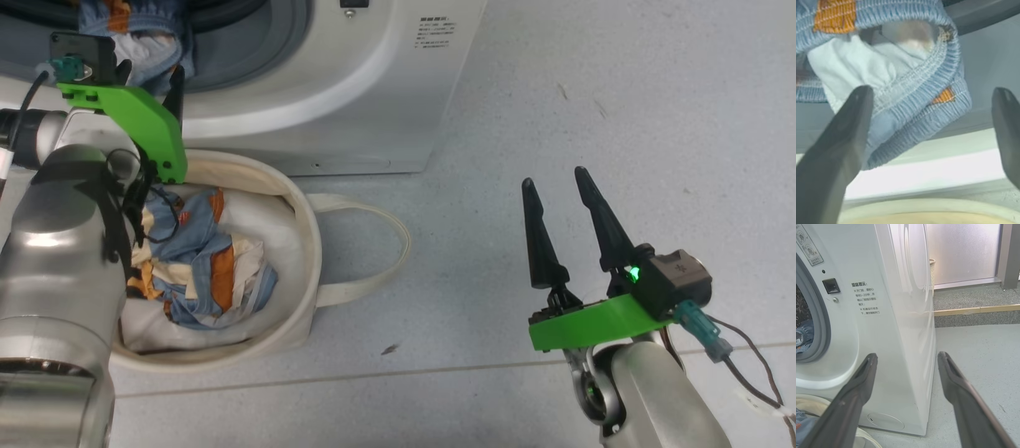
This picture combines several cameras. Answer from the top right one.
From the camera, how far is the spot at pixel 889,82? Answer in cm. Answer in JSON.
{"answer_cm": 14}
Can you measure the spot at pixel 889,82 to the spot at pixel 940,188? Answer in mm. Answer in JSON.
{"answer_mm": 154}
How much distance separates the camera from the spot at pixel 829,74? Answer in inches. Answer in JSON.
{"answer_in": 6}
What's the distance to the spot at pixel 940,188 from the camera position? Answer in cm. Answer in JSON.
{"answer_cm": 27}
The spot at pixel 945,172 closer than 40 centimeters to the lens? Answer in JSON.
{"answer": true}
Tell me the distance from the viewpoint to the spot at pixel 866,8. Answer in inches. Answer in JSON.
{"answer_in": 5}
